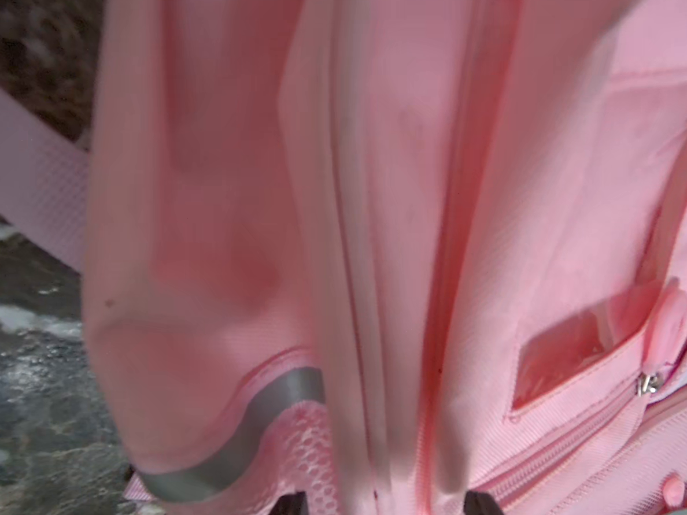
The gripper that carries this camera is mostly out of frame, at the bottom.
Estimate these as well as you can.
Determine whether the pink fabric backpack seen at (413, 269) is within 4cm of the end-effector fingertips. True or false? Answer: false
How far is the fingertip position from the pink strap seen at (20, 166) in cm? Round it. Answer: 12cm
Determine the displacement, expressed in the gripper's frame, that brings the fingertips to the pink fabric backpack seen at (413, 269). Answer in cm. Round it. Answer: right 1cm, then up 5cm, then forward 2cm
